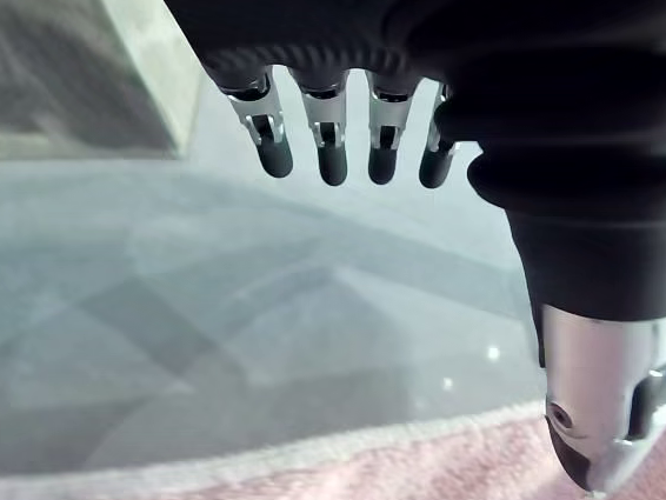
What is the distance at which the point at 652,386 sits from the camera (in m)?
0.061

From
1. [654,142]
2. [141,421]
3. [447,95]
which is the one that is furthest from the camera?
[141,421]

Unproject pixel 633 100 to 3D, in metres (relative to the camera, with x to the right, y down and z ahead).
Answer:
(0.037, -0.018, 0.041)

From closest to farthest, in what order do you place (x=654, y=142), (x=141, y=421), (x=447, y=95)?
(x=654, y=142)
(x=447, y=95)
(x=141, y=421)

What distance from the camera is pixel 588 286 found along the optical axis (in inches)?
2.21

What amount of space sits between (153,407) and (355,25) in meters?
0.153

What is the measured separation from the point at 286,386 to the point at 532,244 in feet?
0.400

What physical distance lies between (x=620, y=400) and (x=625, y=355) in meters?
0.013

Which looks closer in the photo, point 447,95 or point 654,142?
point 654,142

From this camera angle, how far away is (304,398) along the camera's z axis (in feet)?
0.487

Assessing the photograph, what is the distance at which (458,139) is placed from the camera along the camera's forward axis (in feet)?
0.208

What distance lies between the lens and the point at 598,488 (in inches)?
3.14

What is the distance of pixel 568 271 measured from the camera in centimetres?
5.7

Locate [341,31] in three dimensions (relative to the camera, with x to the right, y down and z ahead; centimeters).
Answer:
(0.2, -4.0, 6.6)

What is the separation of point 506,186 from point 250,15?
0.187 ft

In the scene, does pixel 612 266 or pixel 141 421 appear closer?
pixel 612 266

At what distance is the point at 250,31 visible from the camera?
0.073 m

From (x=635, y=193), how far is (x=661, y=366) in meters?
0.037

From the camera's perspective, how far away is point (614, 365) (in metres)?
0.061

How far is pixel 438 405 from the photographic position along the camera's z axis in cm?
14.5

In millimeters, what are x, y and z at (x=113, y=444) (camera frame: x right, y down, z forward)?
(-84, 75, 139)

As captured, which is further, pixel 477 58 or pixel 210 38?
pixel 210 38
